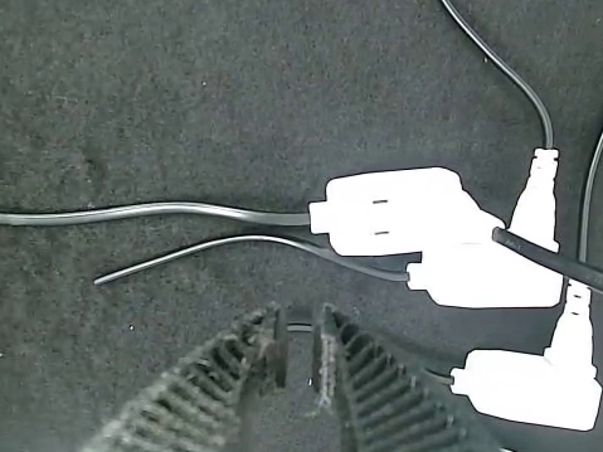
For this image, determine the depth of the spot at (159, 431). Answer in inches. 3.6 inches
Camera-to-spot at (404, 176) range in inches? 8.9 inches
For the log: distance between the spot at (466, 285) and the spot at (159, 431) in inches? 6.3 inches
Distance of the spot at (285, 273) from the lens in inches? 9.7 inches
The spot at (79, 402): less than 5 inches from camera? no
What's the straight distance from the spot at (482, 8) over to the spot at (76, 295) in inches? 8.1 inches
